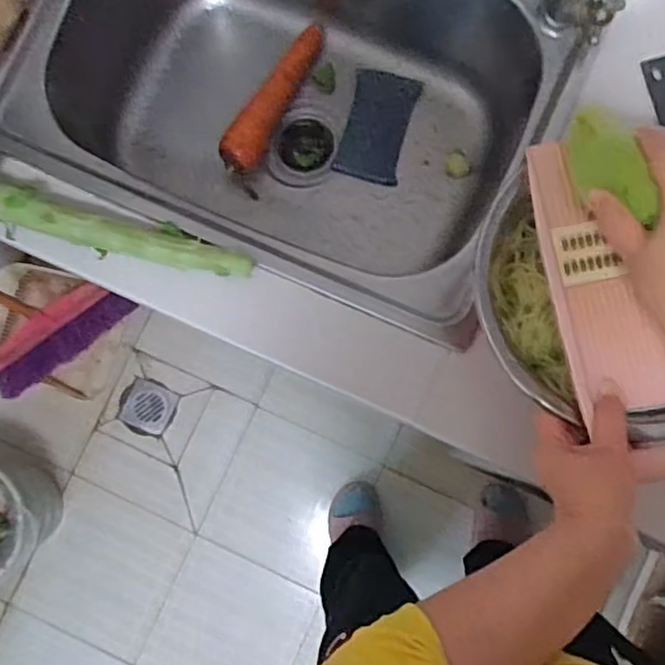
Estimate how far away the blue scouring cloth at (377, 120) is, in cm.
85.8
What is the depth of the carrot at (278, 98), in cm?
84.7
